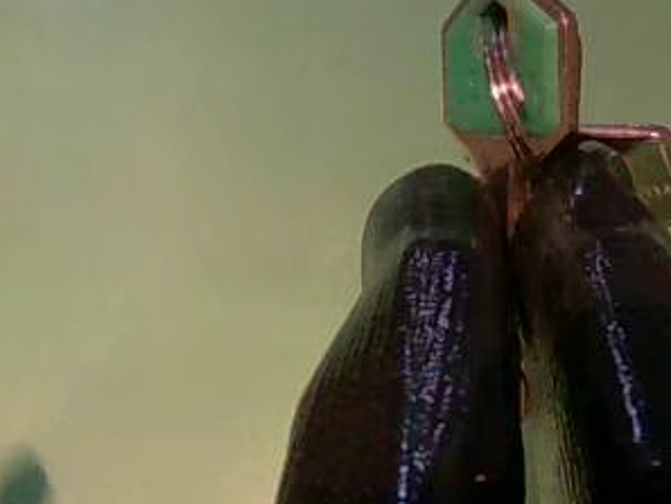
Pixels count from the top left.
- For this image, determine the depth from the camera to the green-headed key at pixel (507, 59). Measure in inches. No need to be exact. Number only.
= 4
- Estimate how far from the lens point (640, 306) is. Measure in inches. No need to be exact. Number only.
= 3
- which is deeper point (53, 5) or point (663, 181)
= point (53, 5)
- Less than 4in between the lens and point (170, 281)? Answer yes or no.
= No.
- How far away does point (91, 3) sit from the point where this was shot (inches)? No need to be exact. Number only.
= 11
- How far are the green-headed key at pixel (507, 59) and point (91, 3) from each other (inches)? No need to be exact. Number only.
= 8
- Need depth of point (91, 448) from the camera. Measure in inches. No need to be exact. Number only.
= 8
